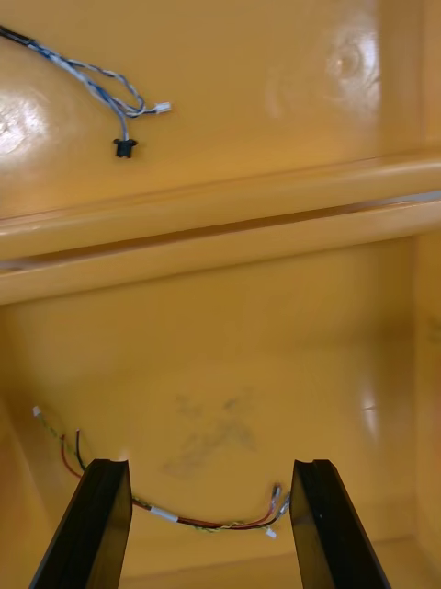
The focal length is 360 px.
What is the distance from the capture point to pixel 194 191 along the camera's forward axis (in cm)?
19.9

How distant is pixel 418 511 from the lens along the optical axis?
0.300m

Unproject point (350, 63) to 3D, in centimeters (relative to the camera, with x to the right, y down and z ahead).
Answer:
(8.0, -13.4, 20.8)

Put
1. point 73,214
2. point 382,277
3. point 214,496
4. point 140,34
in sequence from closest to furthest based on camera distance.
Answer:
1. point 73,214
2. point 140,34
3. point 382,277
4. point 214,496

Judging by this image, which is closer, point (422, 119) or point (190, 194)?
point (190, 194)

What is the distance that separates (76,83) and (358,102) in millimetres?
165

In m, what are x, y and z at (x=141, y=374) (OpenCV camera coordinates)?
(-0.051, 0.057, 0.257)

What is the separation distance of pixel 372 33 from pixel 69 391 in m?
0.297

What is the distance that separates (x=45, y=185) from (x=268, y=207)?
141mm

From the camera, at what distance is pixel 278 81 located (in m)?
0.209

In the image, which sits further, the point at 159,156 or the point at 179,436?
the point at 179,436

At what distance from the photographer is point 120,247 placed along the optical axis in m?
0.171

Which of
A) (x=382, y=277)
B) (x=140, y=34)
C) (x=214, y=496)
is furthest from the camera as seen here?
(x=214, y=496)

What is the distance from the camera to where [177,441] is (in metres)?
0.274

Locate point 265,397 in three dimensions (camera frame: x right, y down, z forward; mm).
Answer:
(38, 75, 266)

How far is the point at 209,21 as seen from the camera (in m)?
0.199

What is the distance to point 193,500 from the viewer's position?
289 mm

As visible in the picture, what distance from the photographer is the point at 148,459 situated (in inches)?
10.92

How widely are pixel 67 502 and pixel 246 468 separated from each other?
14.5 cm

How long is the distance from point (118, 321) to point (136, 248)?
90 mm

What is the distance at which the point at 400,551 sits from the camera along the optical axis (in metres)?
0.300

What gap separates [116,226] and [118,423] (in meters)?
0.164

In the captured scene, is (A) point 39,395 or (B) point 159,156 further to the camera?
(A) point 39,395
